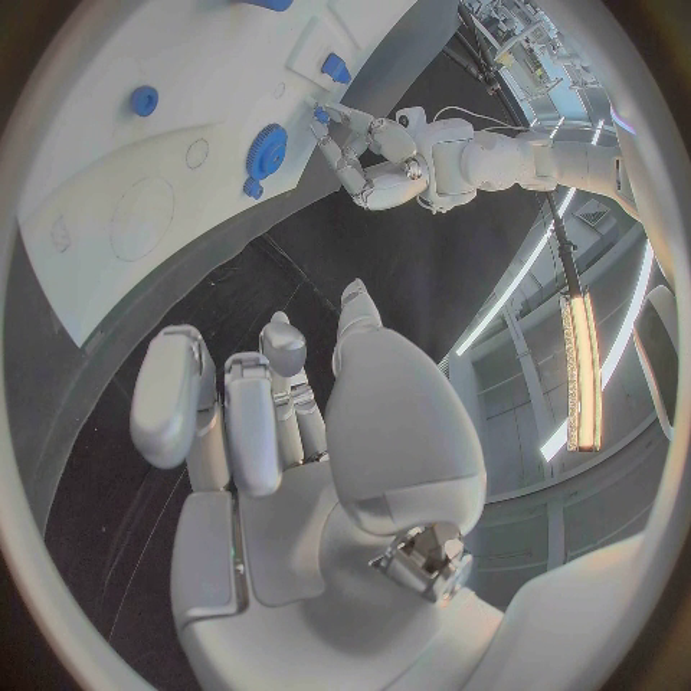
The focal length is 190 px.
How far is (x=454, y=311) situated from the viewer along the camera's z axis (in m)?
1.03

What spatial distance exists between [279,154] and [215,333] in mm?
637

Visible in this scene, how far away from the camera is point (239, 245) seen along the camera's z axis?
299mm

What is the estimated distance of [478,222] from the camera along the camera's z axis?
73.2cm

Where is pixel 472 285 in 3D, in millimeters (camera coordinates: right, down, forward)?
(756, -266, 918)

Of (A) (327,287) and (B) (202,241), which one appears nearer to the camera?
(B) (202,241)

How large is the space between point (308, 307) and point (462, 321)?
3.047 ft

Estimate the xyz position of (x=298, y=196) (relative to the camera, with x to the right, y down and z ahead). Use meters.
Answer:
(-0.094, -0.280, 0.401)

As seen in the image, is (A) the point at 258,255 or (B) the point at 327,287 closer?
(A) the point at 258,255

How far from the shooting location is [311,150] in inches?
11.09

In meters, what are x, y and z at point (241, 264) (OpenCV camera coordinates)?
(-0.443, -0.294, 0.789)

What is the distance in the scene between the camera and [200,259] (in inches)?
8.54

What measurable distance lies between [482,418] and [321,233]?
3.12 metres

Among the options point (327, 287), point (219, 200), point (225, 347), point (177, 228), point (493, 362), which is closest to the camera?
point (177, 228)

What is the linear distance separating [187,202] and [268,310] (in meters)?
0.72

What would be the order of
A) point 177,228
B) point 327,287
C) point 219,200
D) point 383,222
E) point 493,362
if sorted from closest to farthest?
point 177,228
point 219,200
point 383,222
point 327,287
point 493,362

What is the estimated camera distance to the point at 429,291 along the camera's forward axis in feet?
3.24

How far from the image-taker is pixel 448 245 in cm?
83.3

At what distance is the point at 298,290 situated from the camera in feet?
3.17

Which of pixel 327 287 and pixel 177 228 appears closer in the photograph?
pixel 177 228

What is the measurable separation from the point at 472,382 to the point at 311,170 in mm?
3032

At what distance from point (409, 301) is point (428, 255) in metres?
0.24

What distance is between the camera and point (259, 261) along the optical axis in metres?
0.86
